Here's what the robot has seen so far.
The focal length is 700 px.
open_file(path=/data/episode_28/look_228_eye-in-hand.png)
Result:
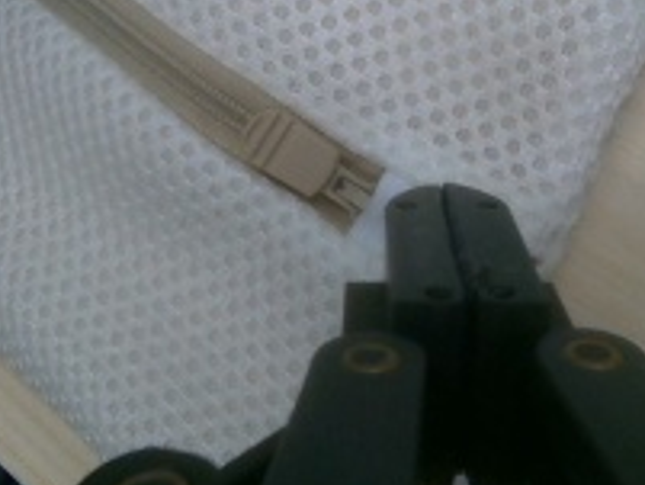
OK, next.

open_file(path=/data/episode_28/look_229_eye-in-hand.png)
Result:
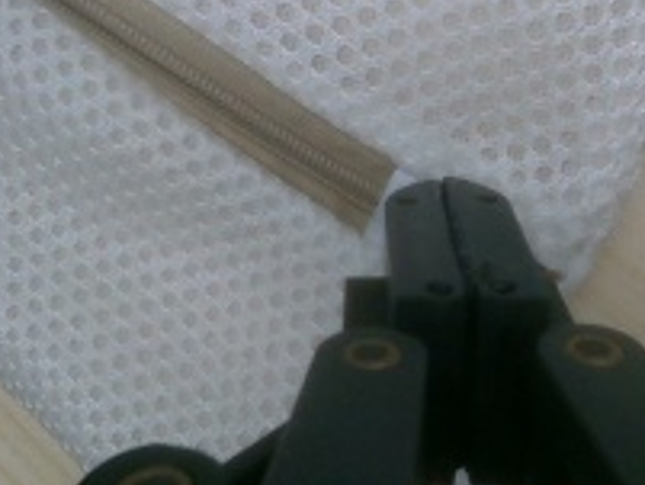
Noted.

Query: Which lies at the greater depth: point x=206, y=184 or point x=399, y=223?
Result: Point x=206, y=184
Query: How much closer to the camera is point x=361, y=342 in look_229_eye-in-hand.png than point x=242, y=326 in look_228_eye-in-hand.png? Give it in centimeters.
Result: 4.3cm
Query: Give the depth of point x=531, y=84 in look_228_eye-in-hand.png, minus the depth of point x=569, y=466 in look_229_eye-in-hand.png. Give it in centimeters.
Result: 5.5cm
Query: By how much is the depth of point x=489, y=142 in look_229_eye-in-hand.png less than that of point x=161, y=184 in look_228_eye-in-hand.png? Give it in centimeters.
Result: 2.5cm
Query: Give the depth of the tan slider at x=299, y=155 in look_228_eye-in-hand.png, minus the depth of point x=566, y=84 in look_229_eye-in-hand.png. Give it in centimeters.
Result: 2.3cm
